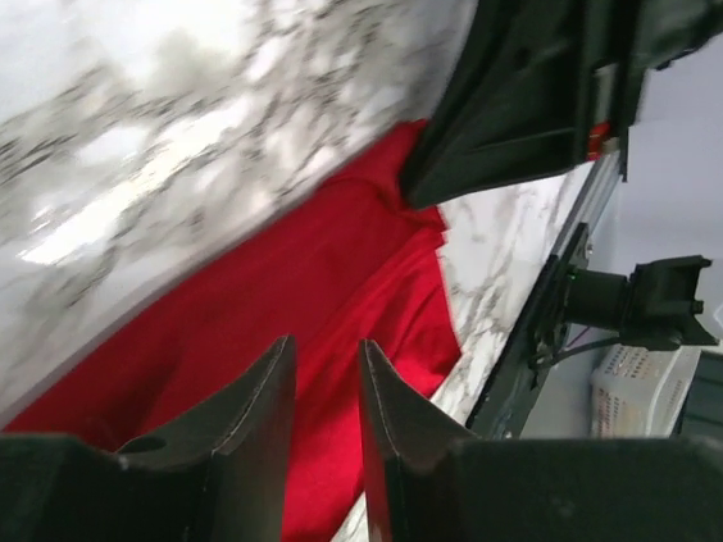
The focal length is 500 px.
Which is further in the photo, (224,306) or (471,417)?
(471,417)

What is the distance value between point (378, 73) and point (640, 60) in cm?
10.8

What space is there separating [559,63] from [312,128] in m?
0.11

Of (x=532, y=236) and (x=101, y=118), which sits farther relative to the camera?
(x=532, y=236)

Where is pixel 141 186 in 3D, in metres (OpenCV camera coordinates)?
(-0.065, -0.025, 0.147)

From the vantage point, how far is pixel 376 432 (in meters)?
0.08

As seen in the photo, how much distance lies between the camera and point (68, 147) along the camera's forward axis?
5.08 inches

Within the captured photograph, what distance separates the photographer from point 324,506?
233 millimetres

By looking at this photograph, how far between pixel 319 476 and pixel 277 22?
0.19 metres

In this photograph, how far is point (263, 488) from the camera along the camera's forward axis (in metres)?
0.10

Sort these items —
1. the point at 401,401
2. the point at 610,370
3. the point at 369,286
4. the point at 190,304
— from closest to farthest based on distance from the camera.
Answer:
the point at 401,401 < the point at 190,304 < the point at 369,286 < the point at 610,370

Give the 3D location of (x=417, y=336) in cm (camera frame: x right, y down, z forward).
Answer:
(3.3, 3.8, 29.5)

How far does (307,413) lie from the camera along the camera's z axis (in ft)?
0.72

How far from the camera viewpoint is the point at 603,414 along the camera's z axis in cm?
86.6

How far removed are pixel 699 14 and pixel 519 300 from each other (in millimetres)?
290

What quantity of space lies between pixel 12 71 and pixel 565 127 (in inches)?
8.13

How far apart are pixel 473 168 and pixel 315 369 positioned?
12.0 cm

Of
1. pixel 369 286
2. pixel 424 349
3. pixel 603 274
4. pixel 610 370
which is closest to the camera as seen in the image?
pixel 369 286

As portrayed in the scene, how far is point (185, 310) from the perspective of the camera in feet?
0.53

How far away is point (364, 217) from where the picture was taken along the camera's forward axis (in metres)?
0.24

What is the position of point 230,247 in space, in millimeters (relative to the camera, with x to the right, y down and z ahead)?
(-47, -8, 178)

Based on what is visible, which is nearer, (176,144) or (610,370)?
(176,144)

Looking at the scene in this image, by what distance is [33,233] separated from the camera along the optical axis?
0.410 ft
